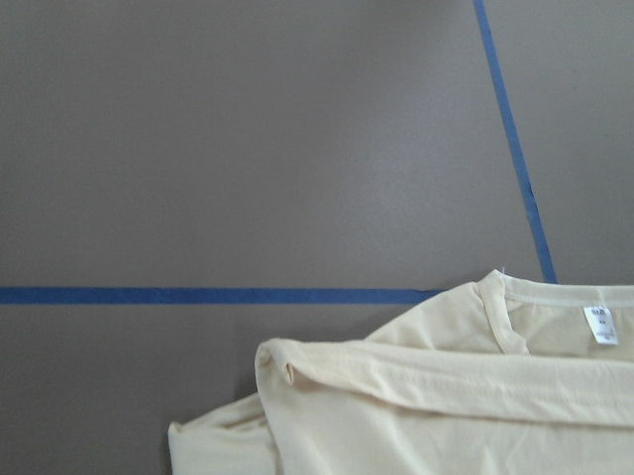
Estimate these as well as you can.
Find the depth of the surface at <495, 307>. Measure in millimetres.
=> 290
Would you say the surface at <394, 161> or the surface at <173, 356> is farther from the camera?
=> surface at <394, 161>
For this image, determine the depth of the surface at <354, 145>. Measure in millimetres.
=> 324
